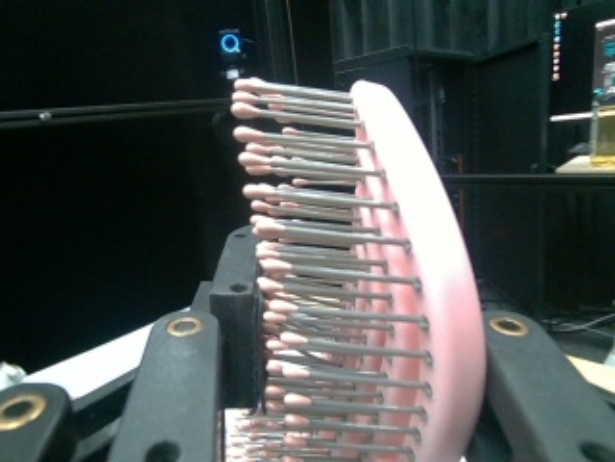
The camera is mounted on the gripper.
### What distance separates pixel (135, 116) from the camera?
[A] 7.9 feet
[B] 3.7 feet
[B] 3.7 feet

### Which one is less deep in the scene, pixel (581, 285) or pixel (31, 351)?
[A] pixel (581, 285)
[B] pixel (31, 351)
[B] pixel (31, 351)

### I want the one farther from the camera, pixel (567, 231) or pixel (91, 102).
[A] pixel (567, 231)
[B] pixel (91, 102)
[A] pixel (567, 231)

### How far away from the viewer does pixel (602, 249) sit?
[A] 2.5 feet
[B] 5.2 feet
[B] 5.2 feet

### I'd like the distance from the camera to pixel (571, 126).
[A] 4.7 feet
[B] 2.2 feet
[A] 4.7 feet

